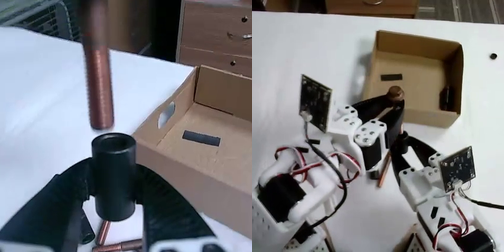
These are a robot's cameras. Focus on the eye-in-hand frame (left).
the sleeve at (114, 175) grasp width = 2.0 cm.
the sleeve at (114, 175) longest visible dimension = 4.4 cm.
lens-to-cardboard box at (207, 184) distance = 26.2 cm.
